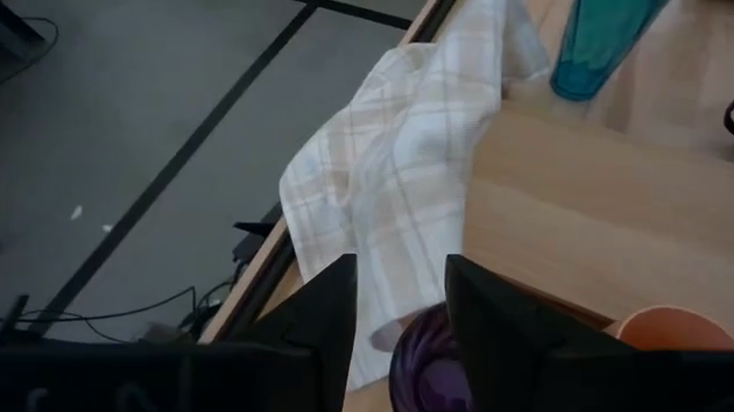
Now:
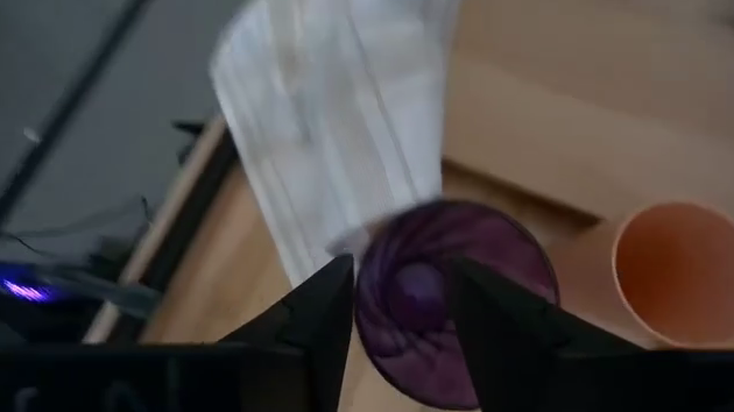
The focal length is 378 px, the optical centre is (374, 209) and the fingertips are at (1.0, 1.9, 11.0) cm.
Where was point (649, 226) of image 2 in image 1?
[646, 325]
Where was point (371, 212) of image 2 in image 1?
[404, 307]
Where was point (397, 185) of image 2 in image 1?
[426, 285]
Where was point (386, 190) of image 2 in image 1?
[416, 289]
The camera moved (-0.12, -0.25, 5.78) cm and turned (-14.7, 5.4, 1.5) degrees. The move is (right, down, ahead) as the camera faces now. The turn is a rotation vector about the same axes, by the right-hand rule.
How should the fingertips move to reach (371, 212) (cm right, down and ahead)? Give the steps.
Match in image 1: (404, 307)
Lens distortion: small
Without the rotation = (404, 307) rotated by (14.7, -5.4, -1.5) degrees = (369, 207)
Disparity in y = 207 - 212 = -5 px, too small to triangulate
Depth by eye ~ 17.9 cm
Right of the camera = (x - centre x) * depth / focal length = (371 - 374) * 17.9 / 378 = -0.1 cm
Down from the camera = (y - centre y) * depth / focal length = (212 - 209) * 17.9 / 378 = 0.1 cm
From the fingertips = (right, down, depth) - fingertips = (-0.1, 0.1, 17.9) - (1.0, 1.9, 11.0) = (-1.1, -1.8, 6.9) cm
Between the fingers? no
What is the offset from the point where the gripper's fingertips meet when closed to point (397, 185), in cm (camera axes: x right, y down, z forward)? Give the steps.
Match in image 1: (426, 285)
Lens distortion: small
Without the rotation = (426, 285) rotated by (14.7, -5.4, -1.5) degrees = (390, 186)
Disparity in x = 390 - 397 = -7 px, too small to triangulate
Depth by eye ~ 17.6 cm
Right of the camera = (x - centre x) * depth / focal length = (397 - 374) * 17.6 / 378 = 1.1 cm
Down from the camera = (y - centre y) * depth / focal length = (185 - 209) * 17.6 / 378 = -1.1 cm
From the fingertips = (right, down, depth) - fingertips = (1.1, -1.1, 17.6) - (1.0, 1.9, 11.0) = (0.1, -3.0, 6.6) cm
Between the fingers? no
